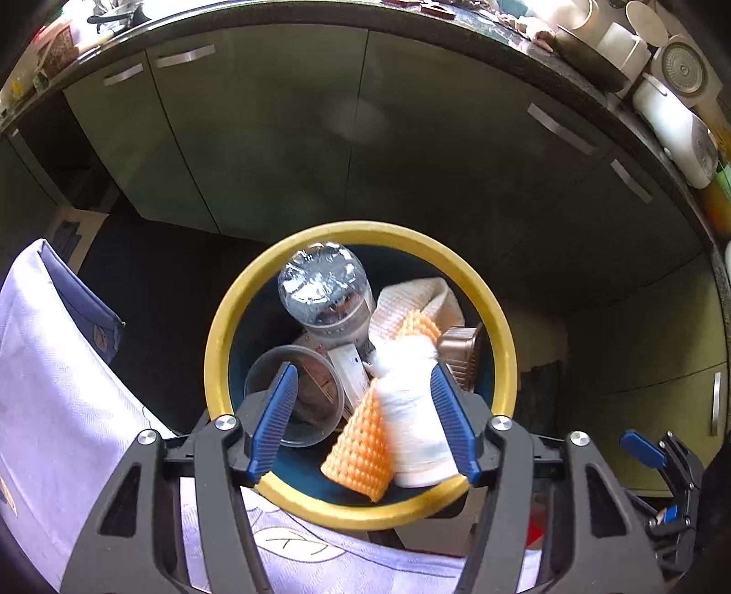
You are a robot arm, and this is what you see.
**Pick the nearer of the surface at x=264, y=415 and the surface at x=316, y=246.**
the surface at x=264, y=415

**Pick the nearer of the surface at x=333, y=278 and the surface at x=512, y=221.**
the surface at x=333, y=278

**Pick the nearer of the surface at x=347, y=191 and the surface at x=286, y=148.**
the surface at x=286, y=148

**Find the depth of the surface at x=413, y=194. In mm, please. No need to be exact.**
533 millimetres

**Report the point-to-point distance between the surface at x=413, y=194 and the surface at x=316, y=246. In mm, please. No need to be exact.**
393 millimetres

